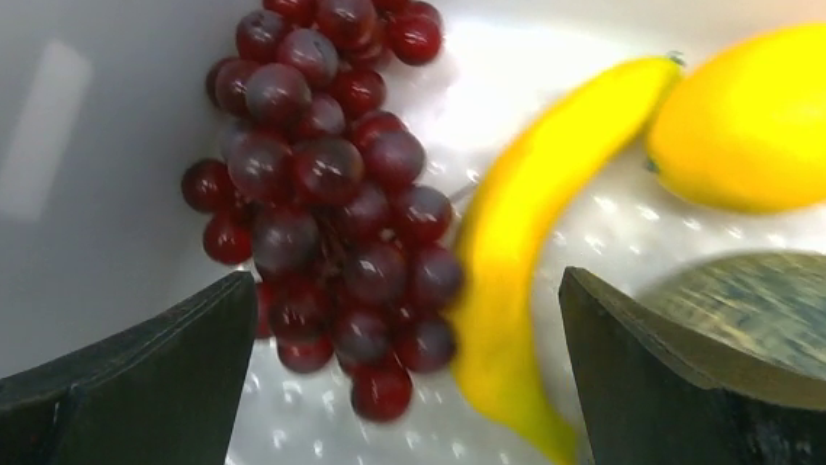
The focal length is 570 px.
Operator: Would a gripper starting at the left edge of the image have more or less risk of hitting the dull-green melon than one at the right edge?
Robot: less
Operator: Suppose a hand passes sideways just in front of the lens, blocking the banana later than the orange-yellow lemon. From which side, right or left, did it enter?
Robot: right
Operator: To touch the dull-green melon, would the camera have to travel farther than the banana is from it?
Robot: no
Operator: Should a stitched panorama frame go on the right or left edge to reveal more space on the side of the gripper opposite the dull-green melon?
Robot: left
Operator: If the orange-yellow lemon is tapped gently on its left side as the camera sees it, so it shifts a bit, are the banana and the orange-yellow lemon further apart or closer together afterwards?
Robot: further apart
